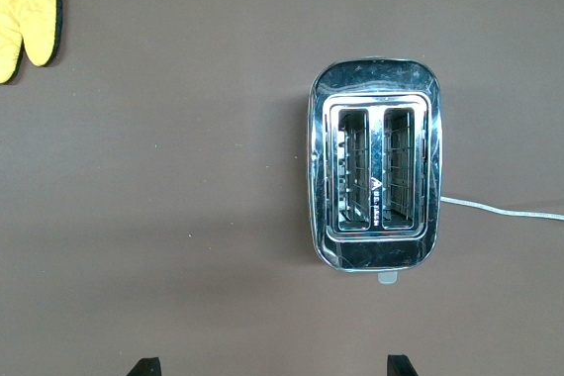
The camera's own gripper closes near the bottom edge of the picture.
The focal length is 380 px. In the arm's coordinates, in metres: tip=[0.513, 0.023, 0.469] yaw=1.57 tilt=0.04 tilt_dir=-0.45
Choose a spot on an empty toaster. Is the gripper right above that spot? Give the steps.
Empty toaster: pixel (377, 193)
Spot straight below the gripper: (295, 216)
Error right in the image: about 0.101 m
Error up in the image: about 0.050 m
Image right, in the arm's axes = (cos(yaw), sin(yaw)) = (cos(1.57), sin(1.57)) = (0.001, 1.000)
Image up, in the arm's axes = (-sin(yaw), cos(yaw)) = (-1.000, 0.001)
Move = error right * image right + error up * image up = 0.101 * (0.001, 1.000) + 0.050 * (-1.000, 0.001) = (-0.050, 0.101) m
Goal = tip + move = (0.513, 0.023) + (-0.050, 0.101) = (0.463, 0.124) m
Distance to move = sqrt((-0.050)^2 + 0.101^2) = 0.113 m
Lined up (within 0.02 m)? 0.113 >= 0.02, so no
